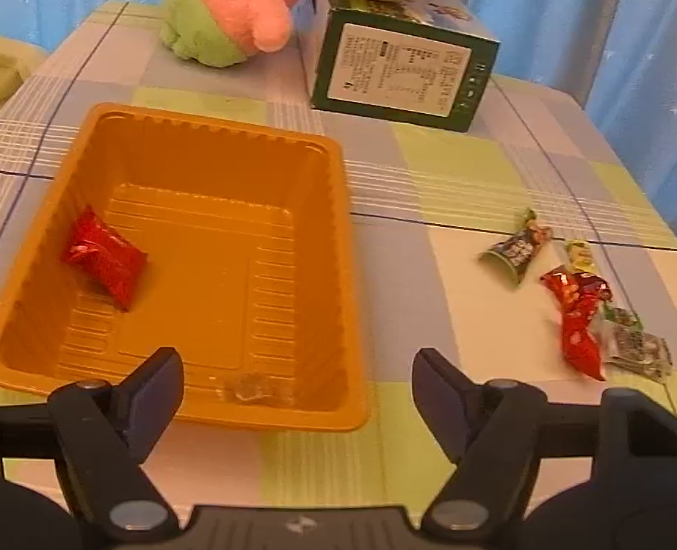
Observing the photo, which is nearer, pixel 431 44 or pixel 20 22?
pixel 431 44

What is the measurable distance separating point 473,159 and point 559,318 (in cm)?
23.3

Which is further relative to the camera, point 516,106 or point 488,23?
point 488,23

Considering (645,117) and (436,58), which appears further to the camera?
(645,117)

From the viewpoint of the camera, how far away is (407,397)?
38.2 centimetres

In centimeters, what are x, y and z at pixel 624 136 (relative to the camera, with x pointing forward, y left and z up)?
(97.3, -58.1, 26.5)

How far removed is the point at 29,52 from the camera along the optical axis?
35.88 inches

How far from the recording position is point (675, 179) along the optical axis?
99.1 centimetres

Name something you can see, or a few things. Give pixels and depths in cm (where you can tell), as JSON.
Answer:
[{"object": "small clear-wrapped sweet", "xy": [252, 387]}, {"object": "orange tray", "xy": [343, 201], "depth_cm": 41.0}, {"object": "red candy", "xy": [104, 259], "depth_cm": 34.7}, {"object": "green box", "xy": [403, 76], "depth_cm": 59.3}]

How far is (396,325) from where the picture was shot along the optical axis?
0.427 m

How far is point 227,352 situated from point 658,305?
451 millimetres

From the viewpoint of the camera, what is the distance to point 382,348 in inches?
16.00

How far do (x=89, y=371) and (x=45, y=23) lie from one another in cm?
105.6

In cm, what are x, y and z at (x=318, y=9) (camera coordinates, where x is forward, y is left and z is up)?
(60.3, 2.1, 31.7)

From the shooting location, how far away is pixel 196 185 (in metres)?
0.459

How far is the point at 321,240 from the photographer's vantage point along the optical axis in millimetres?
406

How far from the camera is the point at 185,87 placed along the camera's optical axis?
1.909ft

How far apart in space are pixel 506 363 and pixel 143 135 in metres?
0.353
